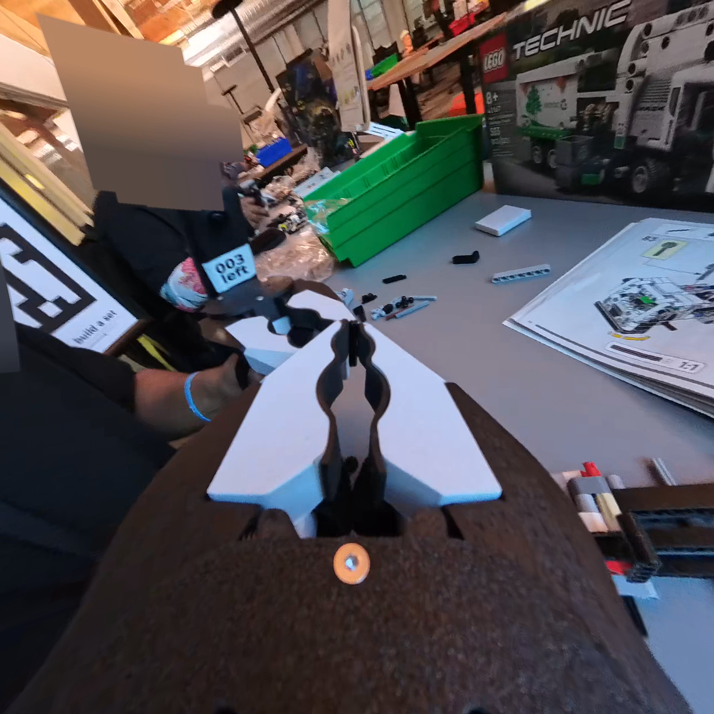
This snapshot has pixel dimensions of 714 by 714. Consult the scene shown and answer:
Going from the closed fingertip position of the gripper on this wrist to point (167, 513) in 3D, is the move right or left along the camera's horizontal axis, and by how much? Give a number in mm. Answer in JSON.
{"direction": "left", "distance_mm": 38}

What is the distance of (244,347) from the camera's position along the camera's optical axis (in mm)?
177

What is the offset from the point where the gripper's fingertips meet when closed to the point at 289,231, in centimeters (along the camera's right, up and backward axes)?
(-20.6, 37.0, -77.0)

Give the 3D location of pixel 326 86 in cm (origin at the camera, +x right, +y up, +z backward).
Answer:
(-11.2, 100.1, -110.8)

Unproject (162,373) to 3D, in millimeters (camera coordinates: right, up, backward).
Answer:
(-242, -21, -372)

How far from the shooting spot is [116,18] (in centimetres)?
425.4

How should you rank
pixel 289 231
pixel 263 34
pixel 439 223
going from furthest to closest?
pixel 263 34, pixel 289 231, pixel 439 223

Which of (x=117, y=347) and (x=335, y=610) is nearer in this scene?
(x=335, y=610)

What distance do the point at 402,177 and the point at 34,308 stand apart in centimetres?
60.1

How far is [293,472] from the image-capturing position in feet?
0.223

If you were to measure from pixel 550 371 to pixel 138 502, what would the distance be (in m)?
0.270

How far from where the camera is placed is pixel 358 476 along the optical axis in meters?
0.253

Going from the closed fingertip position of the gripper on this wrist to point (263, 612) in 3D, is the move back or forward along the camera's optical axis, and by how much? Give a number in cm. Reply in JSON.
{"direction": "back", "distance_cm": 10.8}

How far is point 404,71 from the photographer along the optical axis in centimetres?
286.3

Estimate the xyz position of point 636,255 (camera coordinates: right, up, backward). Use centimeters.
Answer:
(25.7, 9.3, -27.6)

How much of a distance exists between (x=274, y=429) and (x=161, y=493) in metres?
0.027

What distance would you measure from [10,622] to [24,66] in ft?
19.824

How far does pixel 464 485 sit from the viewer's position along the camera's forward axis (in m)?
0.066

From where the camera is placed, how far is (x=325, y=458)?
0.072m

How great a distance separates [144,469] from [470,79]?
3629 mm

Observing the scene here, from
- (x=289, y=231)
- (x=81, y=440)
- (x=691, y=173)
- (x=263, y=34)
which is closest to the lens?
(x=81, y=440)

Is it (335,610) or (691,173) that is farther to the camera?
(691,173)

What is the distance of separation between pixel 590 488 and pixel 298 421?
0.489 ft

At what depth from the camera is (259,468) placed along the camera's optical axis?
69mm

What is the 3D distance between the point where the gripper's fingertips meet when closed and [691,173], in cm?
35.5

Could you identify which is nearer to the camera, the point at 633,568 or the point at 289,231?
the point at 633,568

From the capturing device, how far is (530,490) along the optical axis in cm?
6.5
